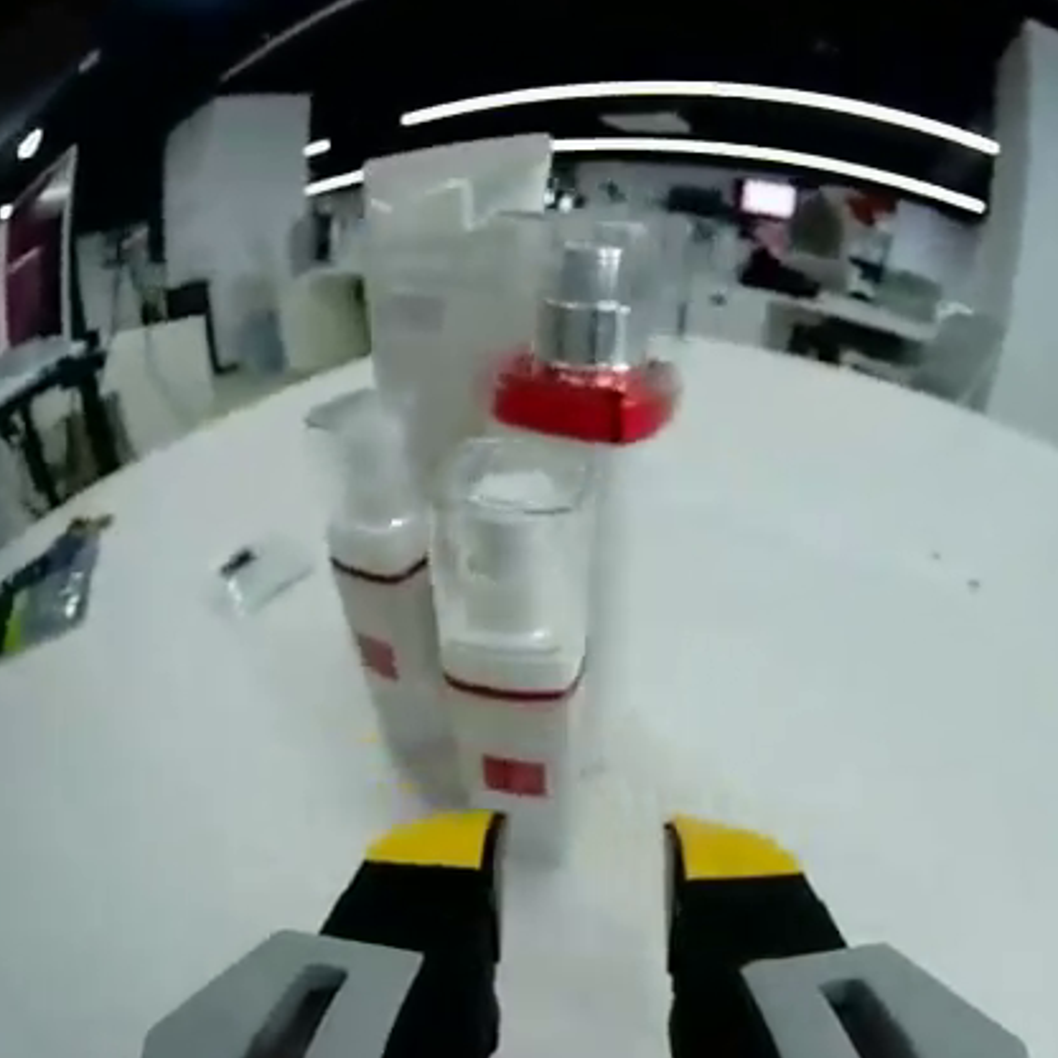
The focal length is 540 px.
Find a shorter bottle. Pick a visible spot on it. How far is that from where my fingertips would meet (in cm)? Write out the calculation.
Where the fingertips would meet: pixel (632, 792), depth ≈ 12.8 cm
Shorter bottle: pixel (512, 550), depth ≈ 9.0 cm
Ahead = object depth - fingertip depth = 9.0 - 12.8 = -3.8 cm
Right of the fingertips ≈ -2.4 cm
Down from the fingertips ≈ -5.9 cm
Total distance = sqrt(ahead^2 + right^2 + down^2) = sqrt((-3.8)^2 + (-2.4)^2 + (-5.9)^2) = 7.4 cm
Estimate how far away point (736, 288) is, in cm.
187.4
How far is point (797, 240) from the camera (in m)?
3.446
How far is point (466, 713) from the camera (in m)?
0.107
